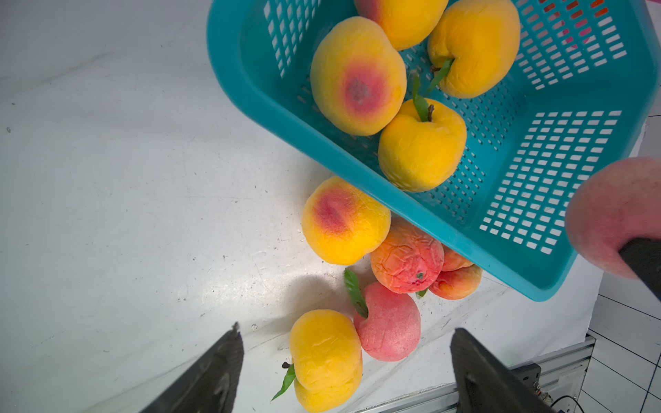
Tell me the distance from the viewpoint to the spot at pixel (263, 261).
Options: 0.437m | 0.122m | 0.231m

0.231m

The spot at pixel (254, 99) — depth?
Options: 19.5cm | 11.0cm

11.0cm

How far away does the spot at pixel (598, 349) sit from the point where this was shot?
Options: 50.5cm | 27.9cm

50.5cm

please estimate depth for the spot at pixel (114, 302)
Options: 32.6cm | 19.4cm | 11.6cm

19.4cm

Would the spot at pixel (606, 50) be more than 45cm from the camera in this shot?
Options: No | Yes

No

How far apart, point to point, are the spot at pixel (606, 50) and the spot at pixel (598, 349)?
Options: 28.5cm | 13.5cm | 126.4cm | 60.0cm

60.0cm

